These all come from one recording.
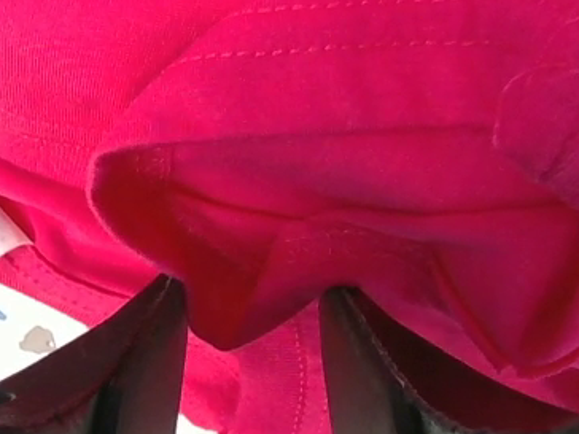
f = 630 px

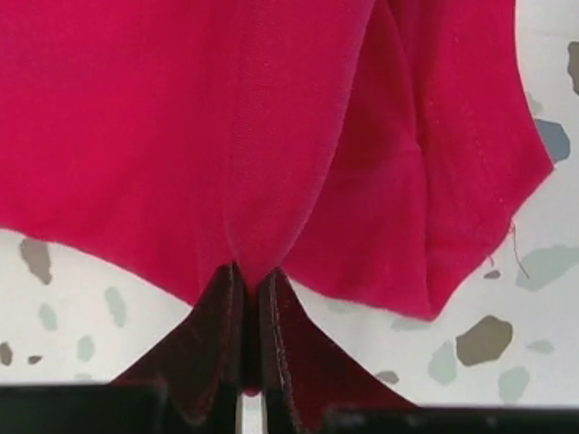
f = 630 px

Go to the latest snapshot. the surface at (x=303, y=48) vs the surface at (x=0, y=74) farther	surface at (x=0, y=74)
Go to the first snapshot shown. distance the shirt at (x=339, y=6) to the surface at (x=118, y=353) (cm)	6.3
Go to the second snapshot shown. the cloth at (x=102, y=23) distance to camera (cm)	19.0
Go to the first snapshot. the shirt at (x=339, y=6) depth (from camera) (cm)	9.8
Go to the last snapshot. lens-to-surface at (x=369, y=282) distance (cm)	20.5
